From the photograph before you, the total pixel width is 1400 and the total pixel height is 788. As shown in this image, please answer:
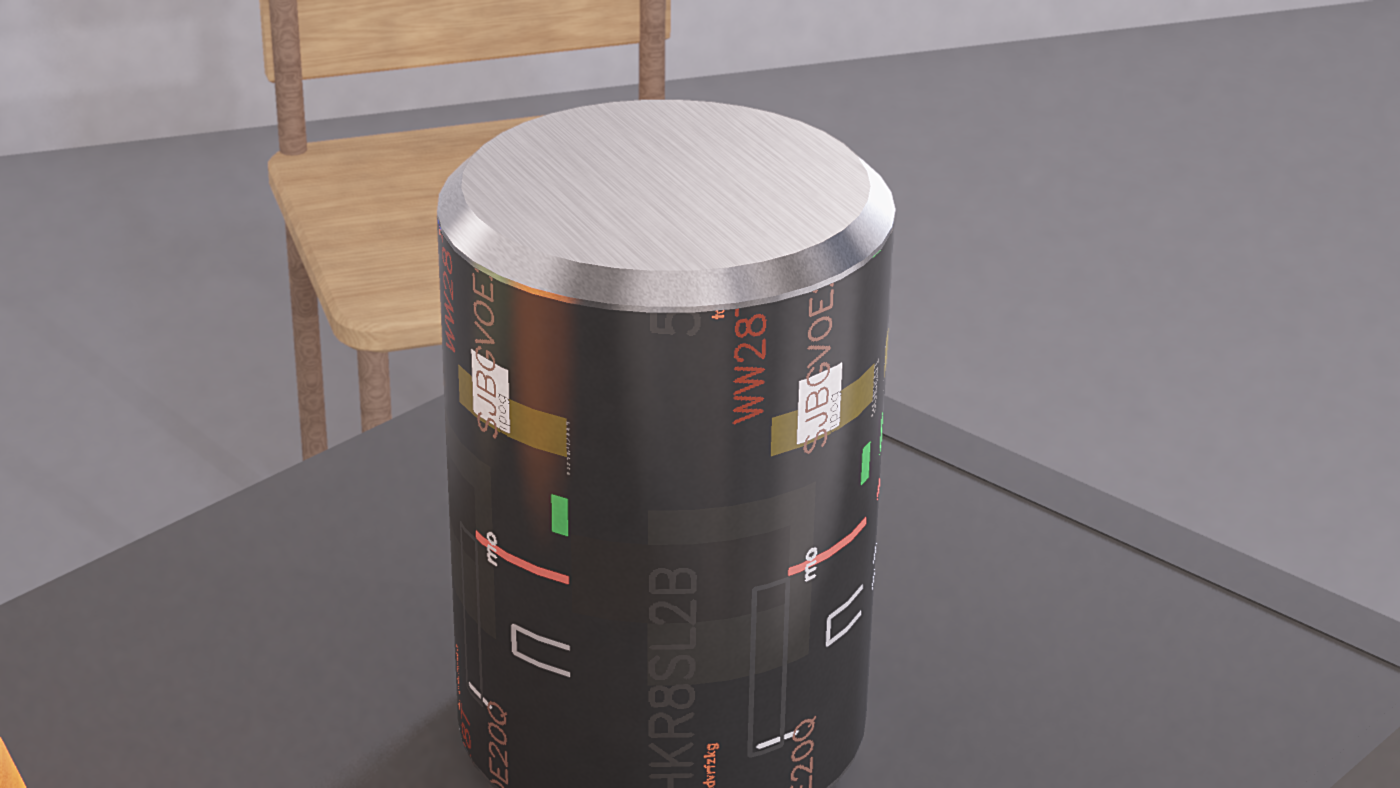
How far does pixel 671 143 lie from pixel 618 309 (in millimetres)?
51

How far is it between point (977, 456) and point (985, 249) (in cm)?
289.8

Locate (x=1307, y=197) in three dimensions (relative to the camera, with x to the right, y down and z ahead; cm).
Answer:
(86.3, -27.9, 357.8)

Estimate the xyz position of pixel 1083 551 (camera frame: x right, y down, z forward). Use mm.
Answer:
(78, 32, 514)

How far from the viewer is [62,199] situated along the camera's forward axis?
11.537 ft

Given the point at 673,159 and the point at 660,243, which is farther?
the point at 673,159

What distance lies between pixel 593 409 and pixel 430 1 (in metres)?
2.183

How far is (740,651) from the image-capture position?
0.410 meters

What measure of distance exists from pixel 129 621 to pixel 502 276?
0.476 feet

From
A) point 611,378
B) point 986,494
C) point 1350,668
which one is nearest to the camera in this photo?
point 611,378

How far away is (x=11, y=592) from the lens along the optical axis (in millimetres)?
2666

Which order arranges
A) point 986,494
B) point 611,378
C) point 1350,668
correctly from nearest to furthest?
point 611,378 < point 1350,668 < point 986,494

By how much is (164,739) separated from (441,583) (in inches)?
2.71

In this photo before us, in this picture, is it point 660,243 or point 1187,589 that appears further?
point 1187,589

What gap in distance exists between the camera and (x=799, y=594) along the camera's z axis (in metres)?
0.410

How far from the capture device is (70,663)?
0.476 m

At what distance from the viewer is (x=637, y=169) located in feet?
1.344

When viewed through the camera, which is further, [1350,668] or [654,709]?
[1350,668]

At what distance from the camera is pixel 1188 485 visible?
9.475 ft

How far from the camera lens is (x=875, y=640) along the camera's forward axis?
486mm

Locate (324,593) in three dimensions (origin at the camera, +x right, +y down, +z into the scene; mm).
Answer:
(-74, 39, 497)

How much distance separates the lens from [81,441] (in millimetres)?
2941

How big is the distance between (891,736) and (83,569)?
0.167 meters
